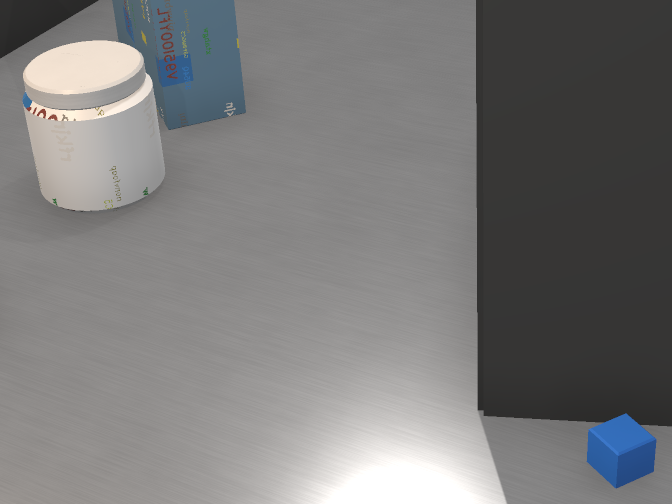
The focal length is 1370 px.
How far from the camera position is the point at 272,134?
103.1 centimetres

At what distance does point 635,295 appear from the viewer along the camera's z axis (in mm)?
685

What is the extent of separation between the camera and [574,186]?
25.85 inches

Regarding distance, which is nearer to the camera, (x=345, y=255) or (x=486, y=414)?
(x=486, y=414)

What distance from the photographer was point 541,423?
2.409 ft

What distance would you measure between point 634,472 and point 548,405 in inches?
2.48

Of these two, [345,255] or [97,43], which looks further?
[97,43]

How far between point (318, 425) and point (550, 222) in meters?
0.174

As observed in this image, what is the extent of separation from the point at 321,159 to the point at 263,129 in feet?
0.225

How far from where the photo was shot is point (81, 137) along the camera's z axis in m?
0.909

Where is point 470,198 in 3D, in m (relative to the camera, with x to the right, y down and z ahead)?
(0.092, -0.036, 0.935)

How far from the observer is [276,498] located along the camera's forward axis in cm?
69.7

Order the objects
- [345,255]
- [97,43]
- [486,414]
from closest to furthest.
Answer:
[486,414] → [345,255] → [97,43]

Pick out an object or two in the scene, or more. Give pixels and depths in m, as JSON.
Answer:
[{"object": "block", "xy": [621, 450], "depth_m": 0.678}, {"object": "jar", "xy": [93, 126], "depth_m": 0.906}]

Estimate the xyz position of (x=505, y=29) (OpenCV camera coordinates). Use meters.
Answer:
(0.076, -0.100, 0.618)

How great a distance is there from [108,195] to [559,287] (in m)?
0.368

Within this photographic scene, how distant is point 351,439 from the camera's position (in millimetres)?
732

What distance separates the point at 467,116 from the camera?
1.036 metres
